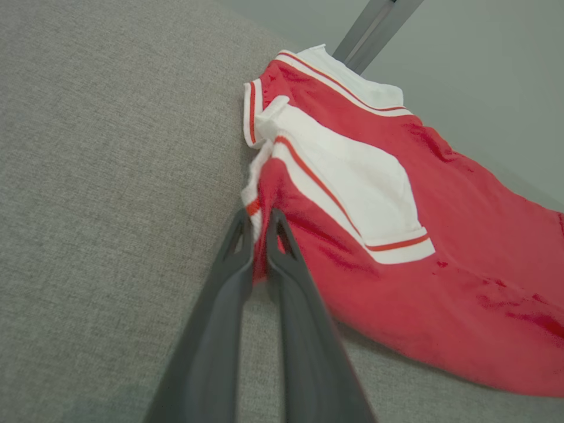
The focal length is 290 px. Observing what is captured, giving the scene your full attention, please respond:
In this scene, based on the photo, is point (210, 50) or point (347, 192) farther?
point (210, 50)

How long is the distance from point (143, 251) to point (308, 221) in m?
0.084

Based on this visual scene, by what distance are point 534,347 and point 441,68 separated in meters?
0.575

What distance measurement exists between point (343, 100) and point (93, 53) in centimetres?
20.4

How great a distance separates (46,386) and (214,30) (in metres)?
0.274

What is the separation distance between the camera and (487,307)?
0.227 meters

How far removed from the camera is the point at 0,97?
5.07 inches

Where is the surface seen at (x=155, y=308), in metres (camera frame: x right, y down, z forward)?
(-0.057, 0.044, 0.124)

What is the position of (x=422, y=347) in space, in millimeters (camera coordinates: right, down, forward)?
(83, 80, 178)

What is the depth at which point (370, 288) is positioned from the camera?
17.4cm

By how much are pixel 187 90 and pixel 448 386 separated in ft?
0.834

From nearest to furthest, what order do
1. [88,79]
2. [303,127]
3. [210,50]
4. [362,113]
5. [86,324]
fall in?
[86,324]
[88,79]
[303,127]
[210,50]
[362,113]

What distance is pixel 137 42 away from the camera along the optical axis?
19.1 cm

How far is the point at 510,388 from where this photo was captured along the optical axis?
0.204 metres

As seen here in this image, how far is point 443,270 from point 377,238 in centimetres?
6.7

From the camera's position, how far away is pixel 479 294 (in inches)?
8.93

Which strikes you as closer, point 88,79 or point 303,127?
point 88,79

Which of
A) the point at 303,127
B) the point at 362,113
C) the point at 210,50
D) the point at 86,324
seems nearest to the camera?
the point at 86,324

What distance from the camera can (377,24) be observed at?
1.846ft

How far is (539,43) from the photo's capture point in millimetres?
560

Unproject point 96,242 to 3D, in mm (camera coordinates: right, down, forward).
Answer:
(-85, 14, 123)

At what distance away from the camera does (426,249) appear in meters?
0.212

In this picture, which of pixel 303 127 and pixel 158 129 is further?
pixel 303 127
